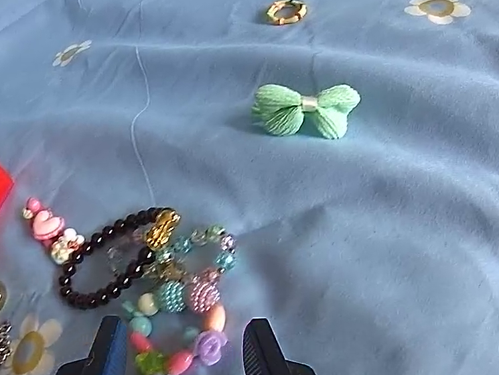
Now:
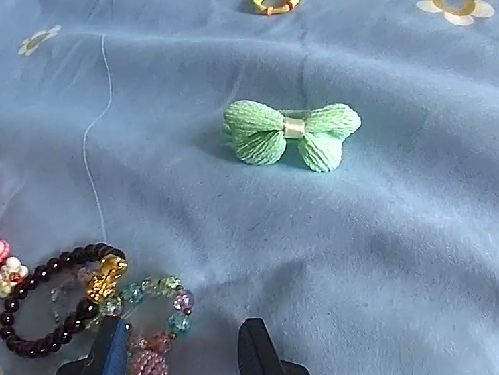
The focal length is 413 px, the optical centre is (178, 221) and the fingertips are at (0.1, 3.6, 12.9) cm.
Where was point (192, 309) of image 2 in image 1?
[235, 249]
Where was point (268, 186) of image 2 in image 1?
[291, 150]
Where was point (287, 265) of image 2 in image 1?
[310, 210]
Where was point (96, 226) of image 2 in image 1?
[145, 196]
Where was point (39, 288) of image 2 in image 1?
[95, 252]
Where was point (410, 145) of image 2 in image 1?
[402, 115]
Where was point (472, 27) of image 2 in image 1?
[451, 25]
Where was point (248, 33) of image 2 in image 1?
[264, 40]
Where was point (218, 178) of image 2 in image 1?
[250, 147]
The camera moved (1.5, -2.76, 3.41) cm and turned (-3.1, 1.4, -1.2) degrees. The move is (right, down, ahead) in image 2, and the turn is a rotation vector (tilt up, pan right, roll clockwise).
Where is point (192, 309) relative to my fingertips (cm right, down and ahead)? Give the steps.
Match in image 1: (235, 249)
Lens distortion: small
With the camera's turn undone = (235, 249) rotated by (3.1, -1.4, 1.2) degrees = (224, 228)
Disparity in y = 228 − 309 = -81 px
Pixels from centre = 228 − 221 = 7 px
Depth = (focal length × move down − pixels from centre × move ahead) / disparity = (413 × (-2.76) − 7 × 3.41) / (-81) = (-1139.88 − 23.87) / (-81) = -1163.75 / (-81) = 14.4 cm
Right of the camera = (x − centre x) × depth / focal length = (192 − 178) × 14.4 / 413 = 0.5 cm
Down from the camera = (y − centre y) × depth / focal length = (309 − 221) × 14.4 / 413 = 3.1 cm
Offset = (right, down, depth) − fingertips = (0.5, 3.1, 14.4) − (0.1, 3.6, 12.9) = (0.4, -0.5, 1.5) cm
If I closed now, would that point be between the fingertips? maybe
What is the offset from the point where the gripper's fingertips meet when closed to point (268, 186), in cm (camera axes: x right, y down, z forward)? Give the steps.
Match in image 1: (291, 150)
Lens distortion: small
With the camera's turn undone = (291, 150) rotated by (3.1, -1.4, 1.2) degrees = (283, 130)
Disparity in y = 130 − 186 = -56 px
Pixels from centre = 130 − 221 = -91 px
Depth = (focal length × move down − pixels from centre × move ahead) / disparity = (413 × (-2.76) − (-91) × 3.41) / (-56) = (-1139.88 − (-310.31)) / (-56) = -829.57 / (-56) = 14.8 cm
Right of the camera = (x − centre x) × depth / focal length = (268 − 178) × 14.8 / 413 = 3.2 cm
Down from the camera = (y − centre y) × depth / focal length = (186 − 221) × 14.8 / 413 = -1.3 cm
Offset = (right, down, depth) − fingertips = (3.2, -1.3, 14.8) − (0.1, 3.6, 12.9) = (3.1, -4.9, 1.9) cm
If I closed now, would that point be between the fingertips? no
